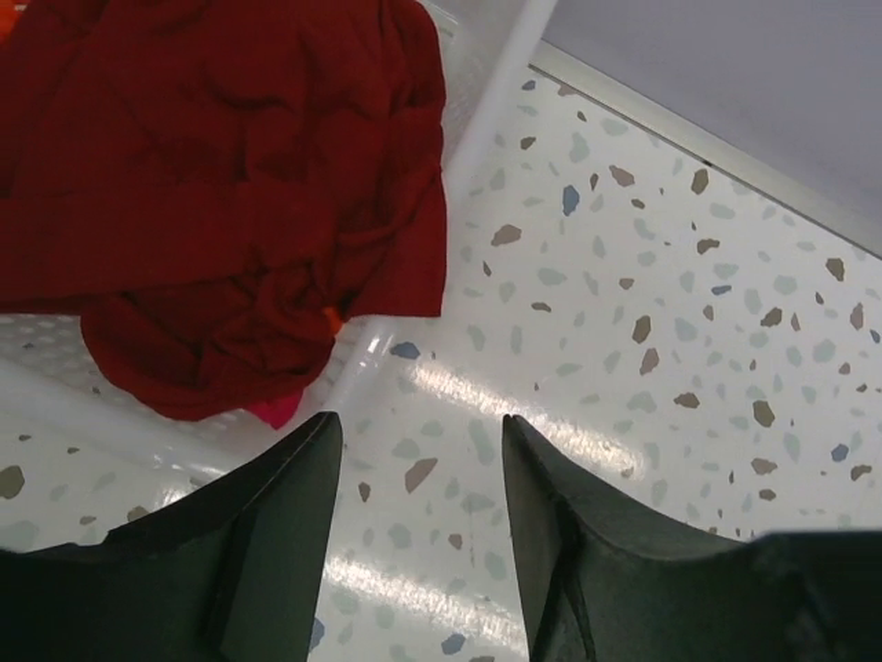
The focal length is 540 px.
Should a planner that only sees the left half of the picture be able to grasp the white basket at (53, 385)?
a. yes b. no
a. yes
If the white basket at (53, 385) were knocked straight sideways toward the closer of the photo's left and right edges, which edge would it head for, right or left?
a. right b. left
b. left
